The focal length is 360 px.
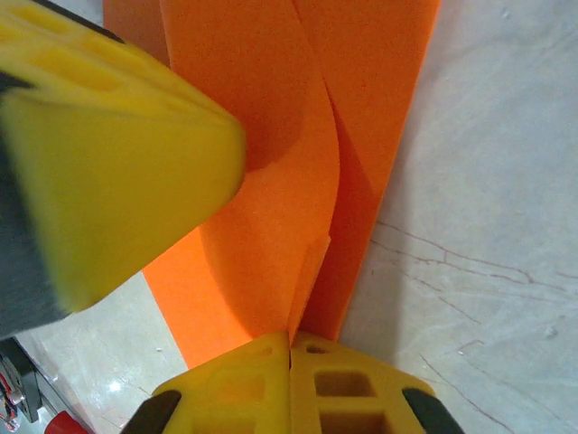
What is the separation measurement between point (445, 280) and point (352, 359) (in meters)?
0.03

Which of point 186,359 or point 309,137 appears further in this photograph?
point 186,359

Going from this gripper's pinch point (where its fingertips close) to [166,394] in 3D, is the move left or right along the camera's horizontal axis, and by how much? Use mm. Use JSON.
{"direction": "left", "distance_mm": 23}

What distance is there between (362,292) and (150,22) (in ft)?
0.28

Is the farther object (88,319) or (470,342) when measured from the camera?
(88,319)

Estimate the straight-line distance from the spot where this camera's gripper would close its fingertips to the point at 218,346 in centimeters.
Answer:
3.1

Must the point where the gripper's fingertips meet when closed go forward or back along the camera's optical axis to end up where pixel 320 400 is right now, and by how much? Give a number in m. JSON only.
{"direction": "back", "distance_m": 0.032}

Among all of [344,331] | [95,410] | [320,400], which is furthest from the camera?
[95,410]

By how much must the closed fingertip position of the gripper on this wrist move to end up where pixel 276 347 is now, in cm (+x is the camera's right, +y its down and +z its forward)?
(-0.3, -0.6, -1.2)

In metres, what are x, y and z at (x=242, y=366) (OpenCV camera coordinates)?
(-0.009, 0.031, 0.073)

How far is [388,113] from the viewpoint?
0.06 metres

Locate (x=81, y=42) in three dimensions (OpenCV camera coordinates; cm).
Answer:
(-3.6, -3.2, 6.3)

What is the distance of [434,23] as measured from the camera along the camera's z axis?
0.05m

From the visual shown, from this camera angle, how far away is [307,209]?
0.08 metres

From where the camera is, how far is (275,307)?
0.09 meters

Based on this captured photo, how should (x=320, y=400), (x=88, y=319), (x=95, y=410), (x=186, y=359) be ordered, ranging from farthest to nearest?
(x=95, y=410), (x=88, y=319), (x=186, y=359), (x=320, y=400)

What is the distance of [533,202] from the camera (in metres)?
0.05

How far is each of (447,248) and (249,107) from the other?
0.05 metres

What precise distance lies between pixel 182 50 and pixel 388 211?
5.9 cm

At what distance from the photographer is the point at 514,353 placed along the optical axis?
0.06 m

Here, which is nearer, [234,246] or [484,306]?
[484,306]

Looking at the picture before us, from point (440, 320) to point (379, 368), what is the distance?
15 mm

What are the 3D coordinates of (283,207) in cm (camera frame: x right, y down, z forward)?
(0.0, -0.2, 8.0)

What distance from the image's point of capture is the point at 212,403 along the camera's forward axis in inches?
2.40

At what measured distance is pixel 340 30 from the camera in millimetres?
61

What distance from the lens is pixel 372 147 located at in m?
0.07
